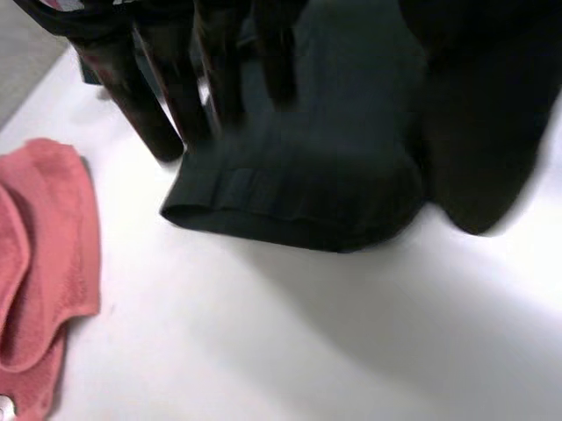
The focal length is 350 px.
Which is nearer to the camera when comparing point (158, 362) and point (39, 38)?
point (158, 362)

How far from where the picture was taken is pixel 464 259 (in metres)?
0.192

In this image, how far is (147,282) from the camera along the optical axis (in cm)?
27.3

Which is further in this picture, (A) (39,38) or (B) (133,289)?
(A) (39,38)

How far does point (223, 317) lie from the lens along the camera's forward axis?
23.2 centimetres

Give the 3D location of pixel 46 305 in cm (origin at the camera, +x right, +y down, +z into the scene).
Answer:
(-20.2, 7.9, 29.3)

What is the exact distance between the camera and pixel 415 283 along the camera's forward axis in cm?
19.6

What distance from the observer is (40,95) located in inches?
23.41

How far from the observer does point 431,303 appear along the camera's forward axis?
188 millimetres

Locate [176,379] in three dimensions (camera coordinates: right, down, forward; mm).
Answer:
(-69, 109, 225)

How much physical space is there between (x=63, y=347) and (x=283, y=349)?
18.2cm

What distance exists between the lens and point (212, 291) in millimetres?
245

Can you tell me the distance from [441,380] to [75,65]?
0.688m

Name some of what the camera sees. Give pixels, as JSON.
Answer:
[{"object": "shorts", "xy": [299, 188]}]

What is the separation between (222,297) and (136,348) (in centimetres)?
7.6

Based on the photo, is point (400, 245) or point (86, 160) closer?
point (400, 245)

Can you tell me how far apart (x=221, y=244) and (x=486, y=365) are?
0.594 ft

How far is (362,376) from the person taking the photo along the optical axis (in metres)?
0.185
